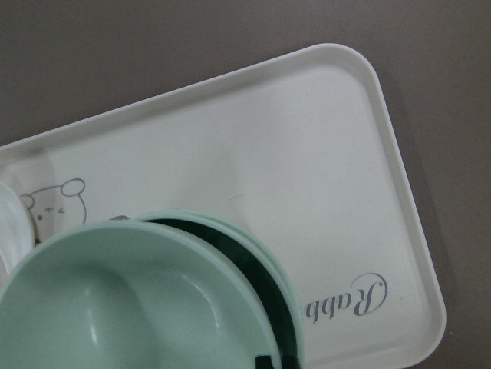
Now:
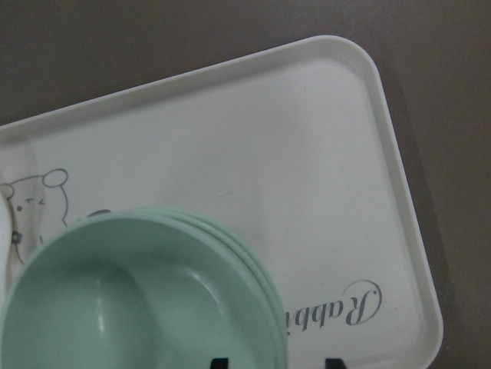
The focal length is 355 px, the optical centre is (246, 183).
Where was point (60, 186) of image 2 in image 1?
[78, 195]
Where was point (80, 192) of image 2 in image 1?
[98, 200]
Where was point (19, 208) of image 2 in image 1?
[39, 217]
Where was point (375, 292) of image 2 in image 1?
[381, 284]
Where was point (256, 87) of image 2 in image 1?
[261, 94]
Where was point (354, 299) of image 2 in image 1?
[361, 291]
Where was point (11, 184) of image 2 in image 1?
[31, 195]
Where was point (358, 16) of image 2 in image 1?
[356, 23]
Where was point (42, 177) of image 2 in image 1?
[60, 187]
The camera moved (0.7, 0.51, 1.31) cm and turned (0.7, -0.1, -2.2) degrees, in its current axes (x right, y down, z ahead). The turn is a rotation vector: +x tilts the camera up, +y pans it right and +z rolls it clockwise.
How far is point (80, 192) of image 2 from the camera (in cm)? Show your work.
Same point in image 1: (98, 200)
Lens distortion: small
Corrected for the turn = (98, 200) rotated by (-0.7, 0.1, 2.2) degrees = (98, 199)
Shift in x = 98 - 80 = 18 px
Pixels from centre = 98 - 246 = -148 px
Depth = (focal length × move right - pixels from centre × move ahead) / shift = (355 × 0.7 - (-148) × 1.31) / 18 = (248.5 - (-193.88)) / 18 = 442.38 / 18 = 24.6 cm
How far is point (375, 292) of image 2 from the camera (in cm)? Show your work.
Same point in image 1: (381, 284)
Lens distortion: small
Corrected for the turn = (381, 284) rotated by (-0.7, 0.1, 2.2) degrees = (378, 294)
Shift in x = 378 - 375 = 3 px, too small to triangulate
Depth ≈ 23.1 cm
